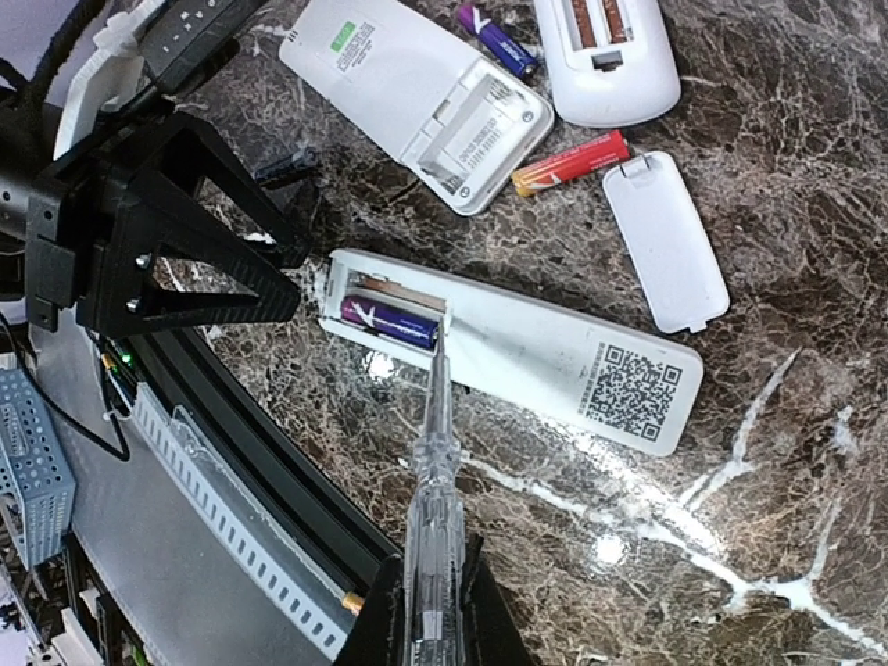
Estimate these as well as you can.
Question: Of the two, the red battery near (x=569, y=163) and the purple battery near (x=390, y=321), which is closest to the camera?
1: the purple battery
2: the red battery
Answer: 2

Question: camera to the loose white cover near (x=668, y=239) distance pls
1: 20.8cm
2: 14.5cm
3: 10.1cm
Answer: 2

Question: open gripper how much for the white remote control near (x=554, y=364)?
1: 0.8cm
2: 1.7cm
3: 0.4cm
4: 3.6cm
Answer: 4

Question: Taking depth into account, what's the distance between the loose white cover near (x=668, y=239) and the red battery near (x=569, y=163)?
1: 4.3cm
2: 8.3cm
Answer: 1

